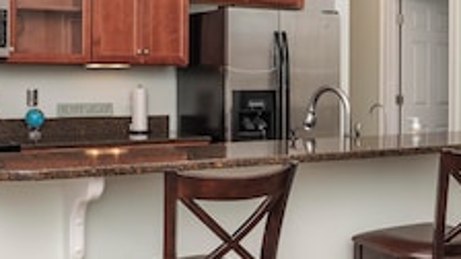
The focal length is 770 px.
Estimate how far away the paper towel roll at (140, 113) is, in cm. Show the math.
Opposite edges: (139, 84), (139, 136)
Physical size ≈ 34.1 cm
Apparent size = 136 - 84 = 52 px
Distance from the camera = focal length × physical size / apparent size = 770 × 34.1 / 52 = 504.9 cm
